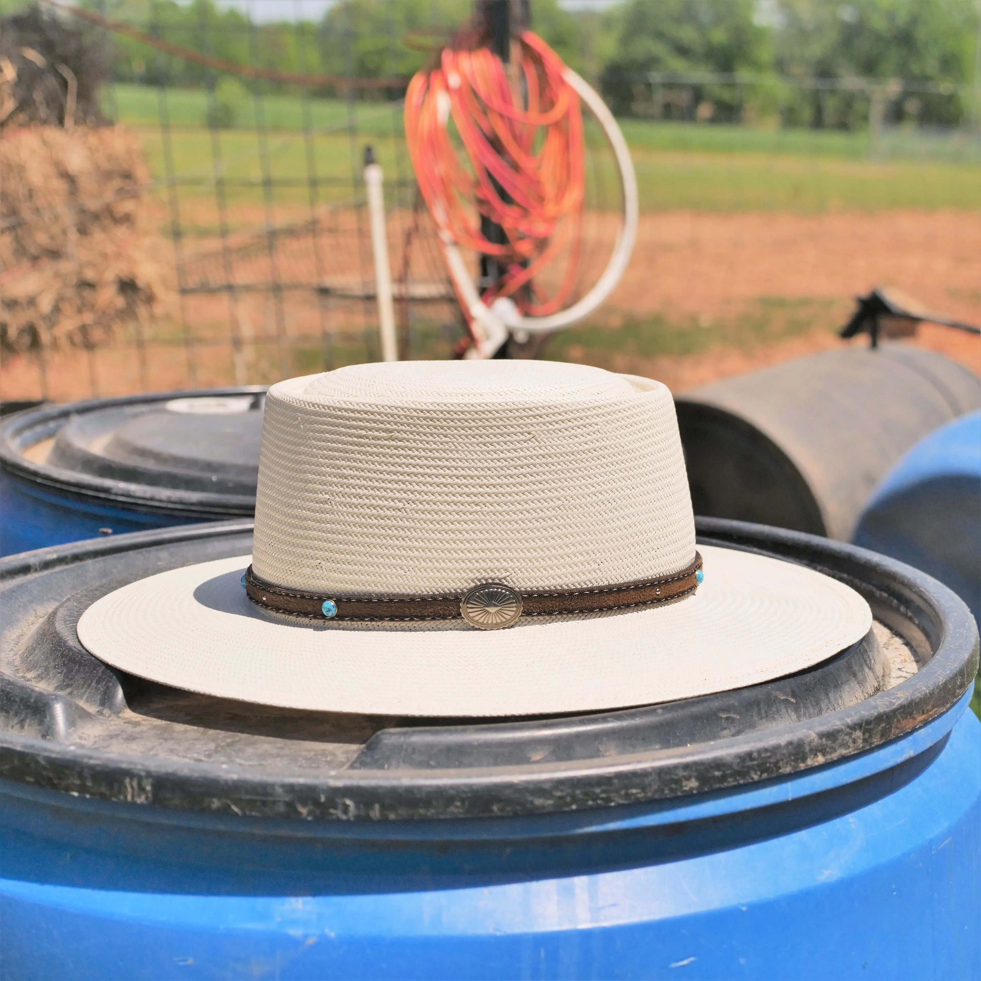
Operator: Q: distance between the straw sun hat at column 473, row 560 and the brown leather hat band at column 475, row 599?
Robot: 1.6cm
